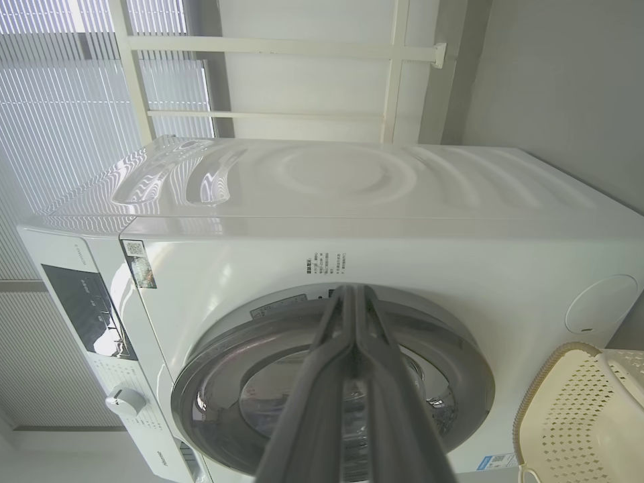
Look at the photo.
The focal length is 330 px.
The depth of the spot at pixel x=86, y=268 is 39.8cm.
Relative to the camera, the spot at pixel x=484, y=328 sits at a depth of 44.5cm.
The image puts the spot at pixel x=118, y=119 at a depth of 132.4cm.
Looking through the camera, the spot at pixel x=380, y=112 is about 124.3cm away.
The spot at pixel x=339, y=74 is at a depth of 119.3cm.
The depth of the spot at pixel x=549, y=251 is 38.9cm.
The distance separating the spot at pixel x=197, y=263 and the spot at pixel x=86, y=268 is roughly 13.3cm.
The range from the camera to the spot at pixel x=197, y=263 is 38.8cm.
